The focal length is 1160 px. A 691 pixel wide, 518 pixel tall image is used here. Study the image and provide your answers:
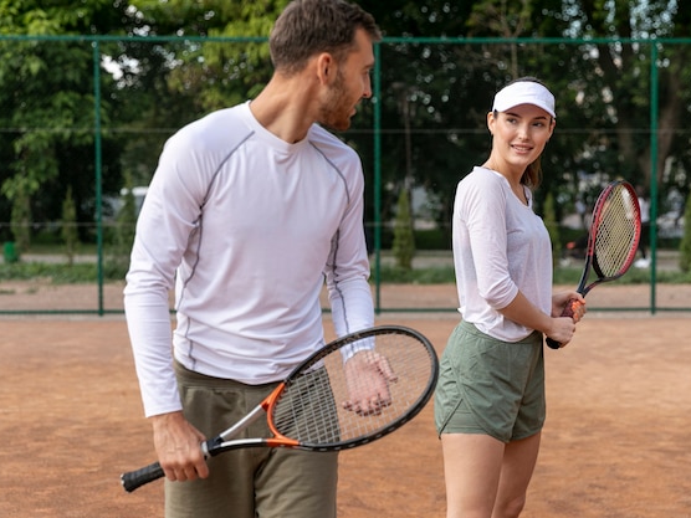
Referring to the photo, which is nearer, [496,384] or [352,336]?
[352,336]

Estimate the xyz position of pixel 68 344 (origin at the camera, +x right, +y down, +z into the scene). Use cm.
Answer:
(-229, 71, 961)

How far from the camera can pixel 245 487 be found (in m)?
2.45

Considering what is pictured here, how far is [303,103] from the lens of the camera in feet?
7.58

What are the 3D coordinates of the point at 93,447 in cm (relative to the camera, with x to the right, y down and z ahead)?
(-124, 93, 573)

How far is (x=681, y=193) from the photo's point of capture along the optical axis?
38.0 feet

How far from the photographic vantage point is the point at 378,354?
93.4 inches

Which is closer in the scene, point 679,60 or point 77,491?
point 77,491

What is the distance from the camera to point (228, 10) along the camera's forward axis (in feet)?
56.6

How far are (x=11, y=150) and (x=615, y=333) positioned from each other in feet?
19.6

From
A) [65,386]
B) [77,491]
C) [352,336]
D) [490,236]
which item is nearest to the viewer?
[352,336]

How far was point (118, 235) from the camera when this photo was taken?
11306 millimetres

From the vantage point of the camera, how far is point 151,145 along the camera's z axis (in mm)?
11341

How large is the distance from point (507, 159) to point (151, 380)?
1.30 meters

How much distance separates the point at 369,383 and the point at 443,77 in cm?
934

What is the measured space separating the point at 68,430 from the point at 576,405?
9.56ft

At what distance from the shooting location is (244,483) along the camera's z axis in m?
2.45

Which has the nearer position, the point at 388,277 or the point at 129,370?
the point at 129,370

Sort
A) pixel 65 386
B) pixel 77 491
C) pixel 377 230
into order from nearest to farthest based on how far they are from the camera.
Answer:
pixel 77 491 < pixel 65 386 < pixel 377 230

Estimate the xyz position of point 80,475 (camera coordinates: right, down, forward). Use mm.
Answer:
(-1189, 969, 5193)

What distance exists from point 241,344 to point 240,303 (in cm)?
9

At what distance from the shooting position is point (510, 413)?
3.03 m

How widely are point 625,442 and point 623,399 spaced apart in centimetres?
127
